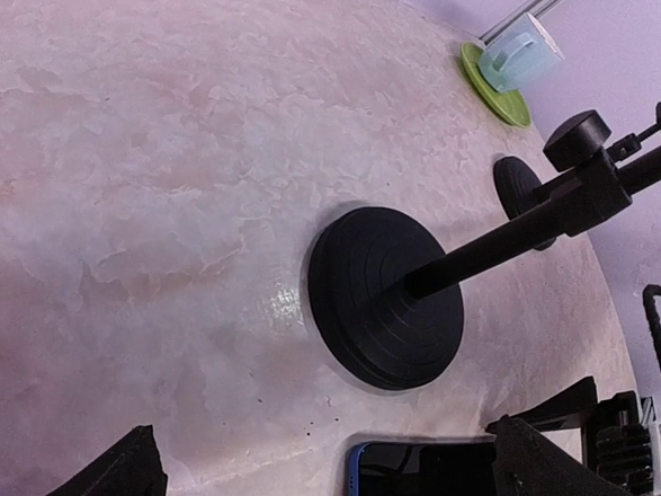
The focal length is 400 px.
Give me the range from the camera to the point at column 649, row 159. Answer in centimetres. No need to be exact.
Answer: 12cm.
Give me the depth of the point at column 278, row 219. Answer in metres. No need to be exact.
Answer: 0.22m.
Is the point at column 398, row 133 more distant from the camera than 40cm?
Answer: No.
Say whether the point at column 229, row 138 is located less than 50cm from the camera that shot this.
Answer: Yes.
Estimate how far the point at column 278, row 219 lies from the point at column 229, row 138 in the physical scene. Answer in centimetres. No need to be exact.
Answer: 6cm.
